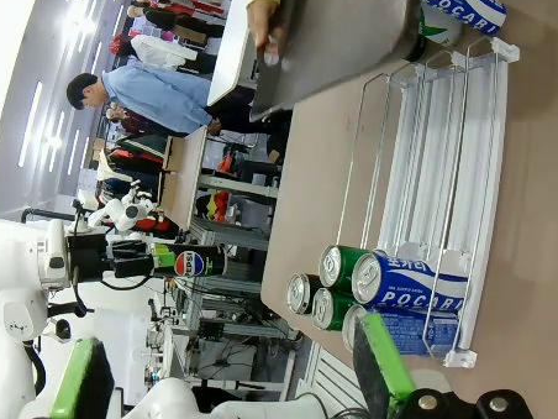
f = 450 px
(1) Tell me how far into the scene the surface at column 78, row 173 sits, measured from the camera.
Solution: 5.3m
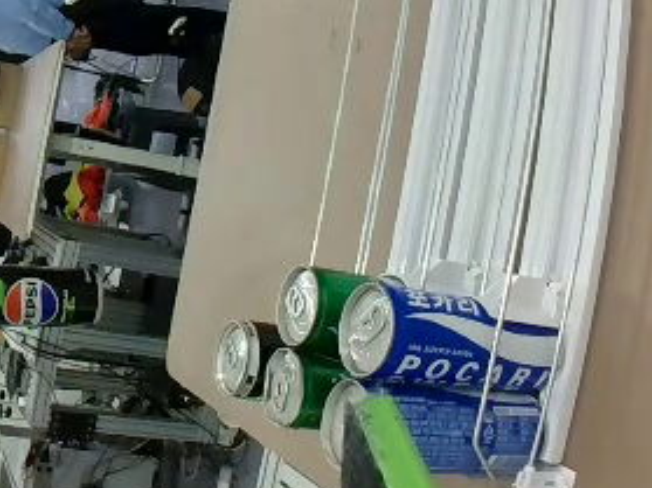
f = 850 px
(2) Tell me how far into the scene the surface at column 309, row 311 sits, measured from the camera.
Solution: 0.5m
